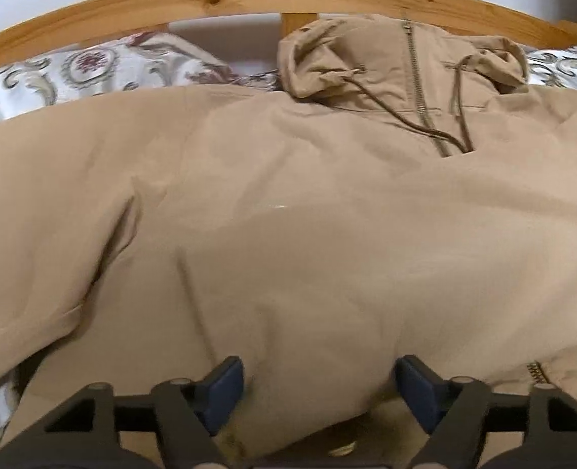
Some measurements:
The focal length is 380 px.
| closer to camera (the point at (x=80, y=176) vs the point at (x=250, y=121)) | The point at (x=80, y=176) |
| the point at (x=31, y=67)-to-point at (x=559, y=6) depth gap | 185 millimeters |
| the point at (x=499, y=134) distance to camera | 315 millimeters |
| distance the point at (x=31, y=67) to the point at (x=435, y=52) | 435 millimeters |
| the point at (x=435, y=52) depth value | 358 millimeters |
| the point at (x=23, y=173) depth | 223 millimeters |
